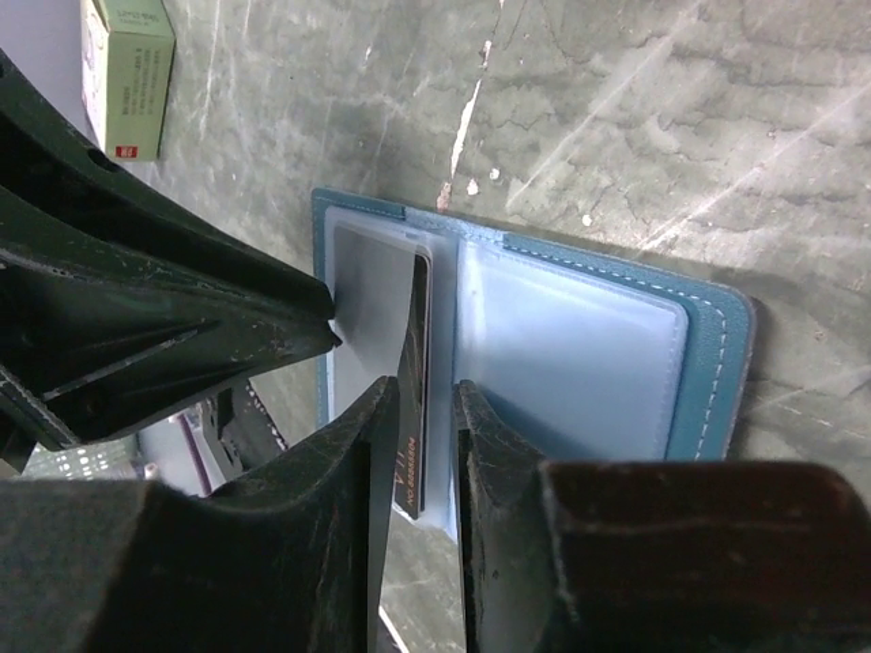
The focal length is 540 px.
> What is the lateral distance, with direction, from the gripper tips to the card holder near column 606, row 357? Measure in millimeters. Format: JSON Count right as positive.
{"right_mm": 36}
